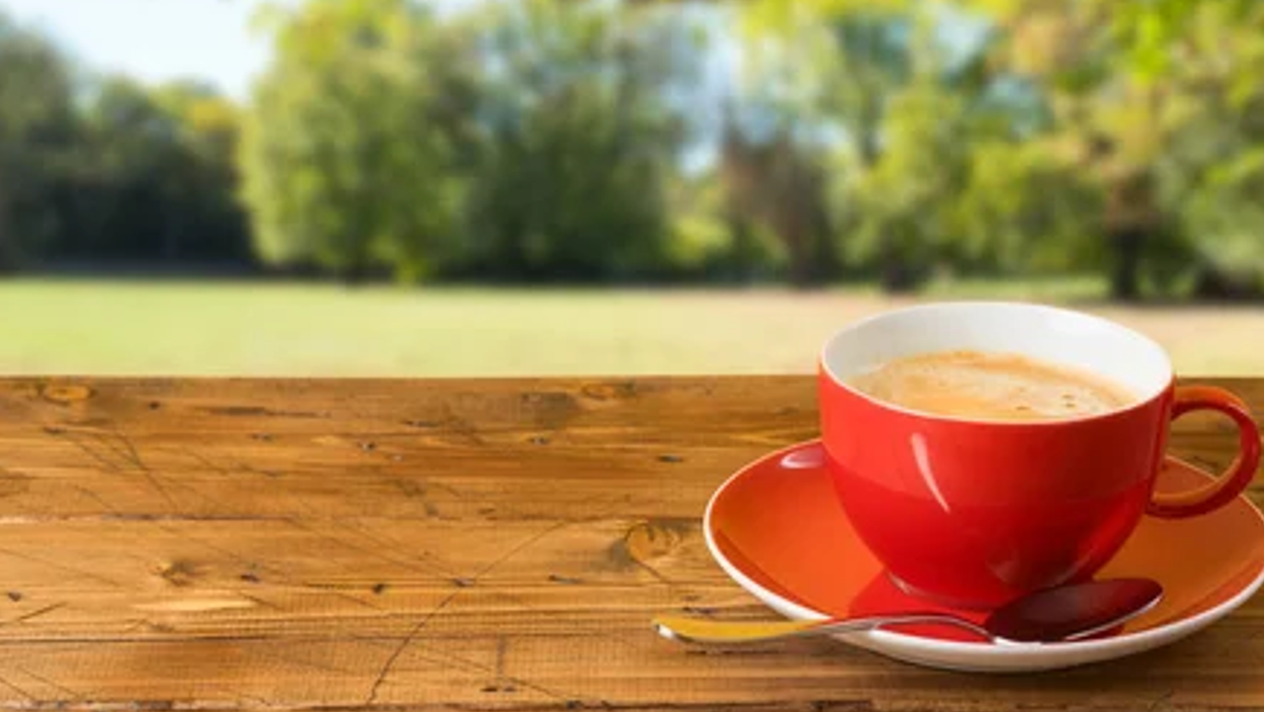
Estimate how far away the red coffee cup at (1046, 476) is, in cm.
54.0
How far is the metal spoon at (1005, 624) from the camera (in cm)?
53.0
